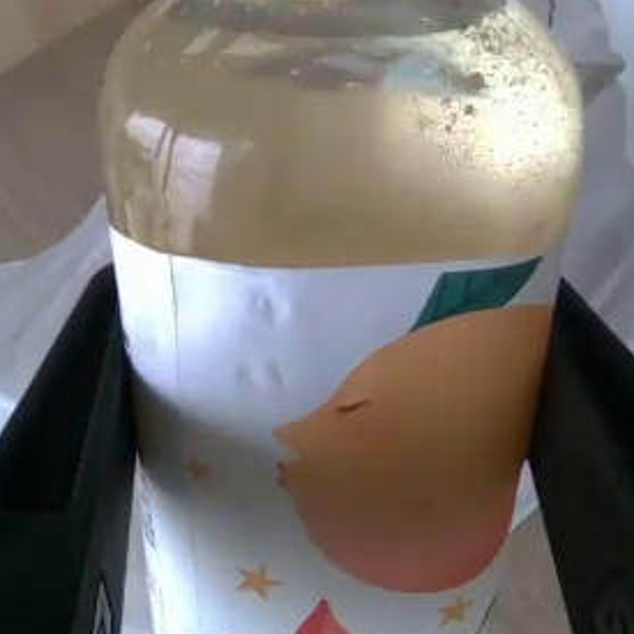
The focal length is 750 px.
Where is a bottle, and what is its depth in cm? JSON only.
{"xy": [342, 100], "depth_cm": 8.0}
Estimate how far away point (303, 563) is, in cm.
10.3
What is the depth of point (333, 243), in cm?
8.2
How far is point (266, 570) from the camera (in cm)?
10.4
